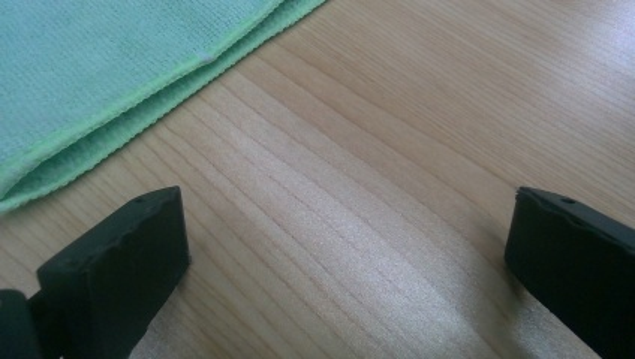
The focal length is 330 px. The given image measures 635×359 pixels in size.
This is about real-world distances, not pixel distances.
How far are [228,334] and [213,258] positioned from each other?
2.2cm

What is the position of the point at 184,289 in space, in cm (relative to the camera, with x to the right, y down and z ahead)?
(-3.8, 3.2, 9.3)

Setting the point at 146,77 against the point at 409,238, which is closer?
the point at 409,238

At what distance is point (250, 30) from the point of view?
0.441ft

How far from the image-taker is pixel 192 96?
0.12 metres

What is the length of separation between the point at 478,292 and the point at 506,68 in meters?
0.09

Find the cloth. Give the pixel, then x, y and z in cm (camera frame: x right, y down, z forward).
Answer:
(113, 68), at (-7.8, -4.2, 12.3)

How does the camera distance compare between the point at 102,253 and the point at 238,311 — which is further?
the point at 238,311

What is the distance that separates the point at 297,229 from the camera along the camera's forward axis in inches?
3.96

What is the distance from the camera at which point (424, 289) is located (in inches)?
3.65

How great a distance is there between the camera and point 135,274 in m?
0.06

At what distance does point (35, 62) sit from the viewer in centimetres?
12.4

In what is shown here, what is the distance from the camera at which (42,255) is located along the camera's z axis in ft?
0.32

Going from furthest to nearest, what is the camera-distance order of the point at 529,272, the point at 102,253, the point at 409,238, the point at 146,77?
the point at 146,77 > the point at 409,238 > the point at 529,272 > the point at 102,253

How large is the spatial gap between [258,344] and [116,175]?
7.2cm

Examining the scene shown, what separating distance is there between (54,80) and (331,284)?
0.409 feet

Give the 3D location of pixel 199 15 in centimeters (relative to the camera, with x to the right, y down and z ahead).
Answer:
(-4.8, -6.8, 13.4)

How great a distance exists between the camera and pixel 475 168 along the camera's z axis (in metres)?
0.11
